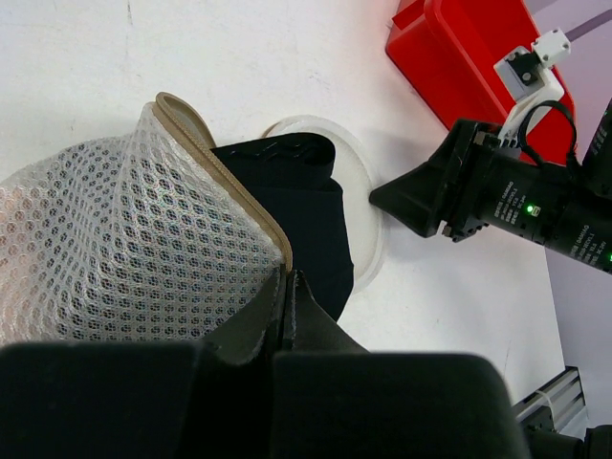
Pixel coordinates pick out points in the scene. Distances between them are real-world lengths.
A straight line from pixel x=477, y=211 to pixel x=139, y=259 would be 263 millimetres long.
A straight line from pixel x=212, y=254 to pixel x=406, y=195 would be 243 millimetres long.
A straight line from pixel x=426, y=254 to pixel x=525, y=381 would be 301 millimetres long.
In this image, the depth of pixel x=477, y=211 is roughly 302 millimetres.
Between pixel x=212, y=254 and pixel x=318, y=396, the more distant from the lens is pixel x=212, y=254.
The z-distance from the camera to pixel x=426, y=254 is 430 millimetres.
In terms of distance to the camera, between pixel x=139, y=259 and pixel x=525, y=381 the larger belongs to pixel x=525, y=381.
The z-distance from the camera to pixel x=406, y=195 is 340 millimetres.
